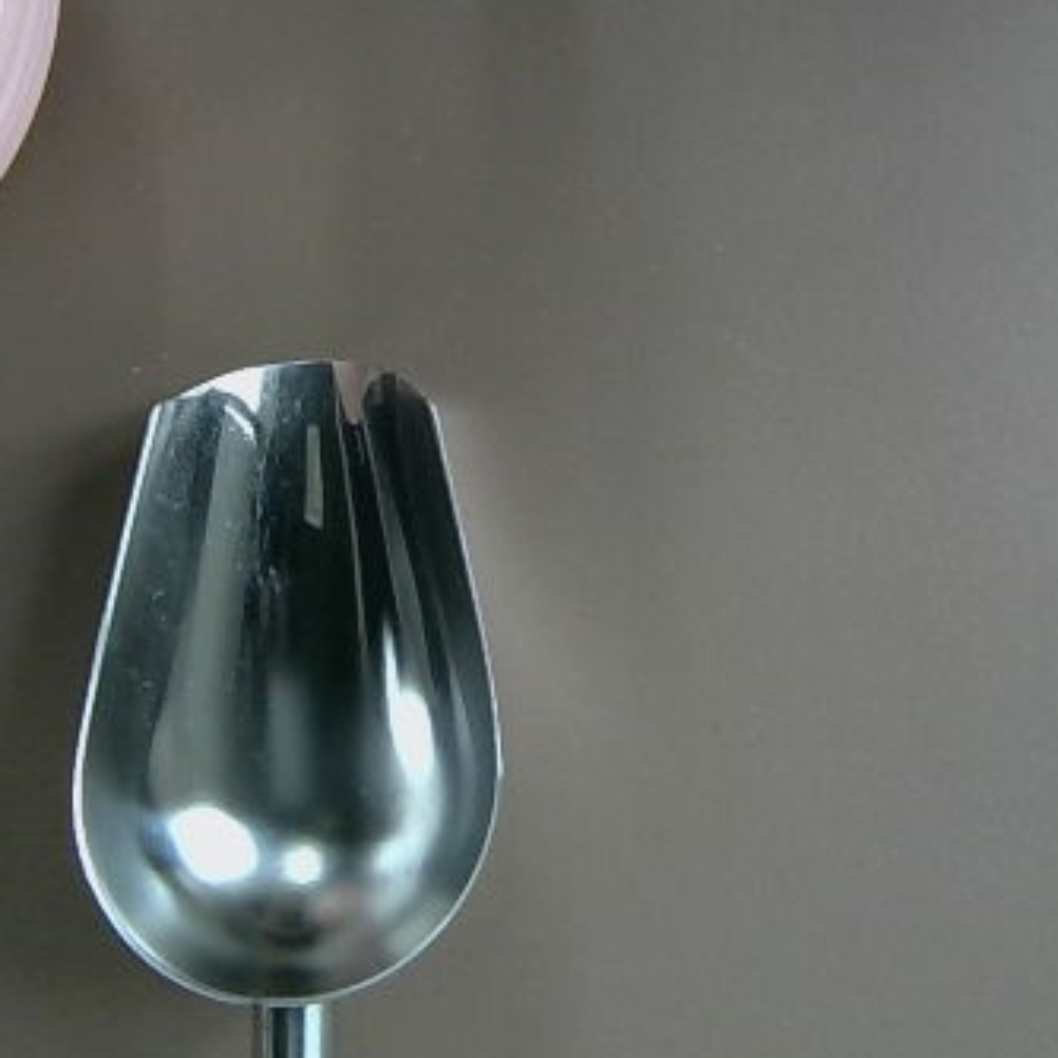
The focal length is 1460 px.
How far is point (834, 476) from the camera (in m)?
0.363
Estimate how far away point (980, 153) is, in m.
0.363
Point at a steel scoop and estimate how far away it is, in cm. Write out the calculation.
Position in the image: (293, 669)
Opposite edges: (251, 1012), (350, 367)
Span in the image = sqrt((350 - 251)^2 + (1012 - 367)^2) = 653 px
Physical span: about 15.1 cm
Depth = focal length * physical span / span in the image = 1460 * 15.1 / 653 = 33.8 cm
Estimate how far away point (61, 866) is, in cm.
37.5
